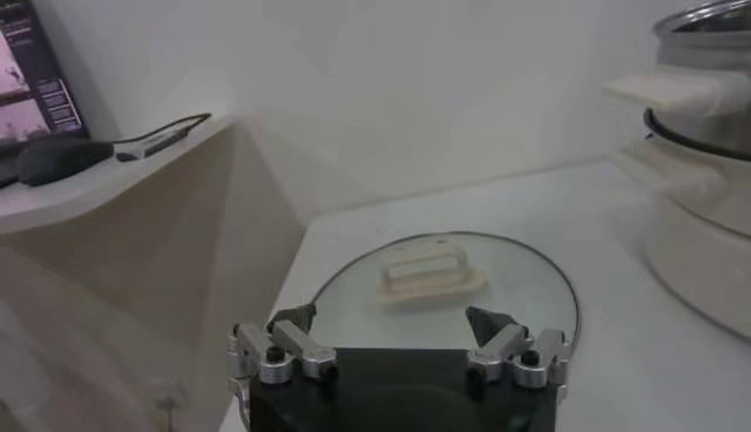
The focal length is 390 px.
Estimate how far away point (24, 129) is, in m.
0.574
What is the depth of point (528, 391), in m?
0.137
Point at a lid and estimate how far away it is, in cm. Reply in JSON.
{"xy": [392, 303], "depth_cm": 41.2}
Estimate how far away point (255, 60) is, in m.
0.563
